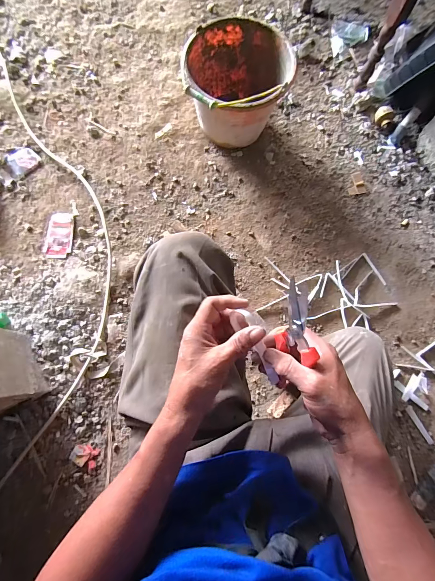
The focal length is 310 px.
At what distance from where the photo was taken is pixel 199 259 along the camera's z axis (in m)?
0.464

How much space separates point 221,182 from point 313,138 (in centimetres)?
31.2

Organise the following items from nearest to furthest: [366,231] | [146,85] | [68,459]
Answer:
[68,459] < [366,231] < [146,85]

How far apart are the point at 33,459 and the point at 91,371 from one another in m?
0.222

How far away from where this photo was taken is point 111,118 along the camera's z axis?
3.018 ft

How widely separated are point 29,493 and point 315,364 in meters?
0.719

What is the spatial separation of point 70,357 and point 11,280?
260mm

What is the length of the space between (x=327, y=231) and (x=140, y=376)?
0.653 metres

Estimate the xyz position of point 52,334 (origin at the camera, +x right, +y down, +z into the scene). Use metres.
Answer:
(-0.393, 0.104, 0.736)

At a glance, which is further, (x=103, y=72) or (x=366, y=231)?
(x=103, y=72)

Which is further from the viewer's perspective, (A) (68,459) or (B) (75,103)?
(B) (75,103)

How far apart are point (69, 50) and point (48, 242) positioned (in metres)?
0.645

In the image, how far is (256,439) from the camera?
1.447ft

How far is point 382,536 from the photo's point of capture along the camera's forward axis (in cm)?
31.9

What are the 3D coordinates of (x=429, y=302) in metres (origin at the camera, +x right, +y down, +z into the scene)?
(0.558, 0.032, 0.814)

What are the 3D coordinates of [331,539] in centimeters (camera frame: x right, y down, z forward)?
(13.8, 30.1, 37.5)

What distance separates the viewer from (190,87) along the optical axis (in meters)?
0.687

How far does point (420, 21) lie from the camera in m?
1.002

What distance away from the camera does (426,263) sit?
0.837 meters

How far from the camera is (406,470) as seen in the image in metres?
0.720

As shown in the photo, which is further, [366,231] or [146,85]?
[146,85]

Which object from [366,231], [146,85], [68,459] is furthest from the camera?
[146,85]

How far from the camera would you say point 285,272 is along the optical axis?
83.4cm
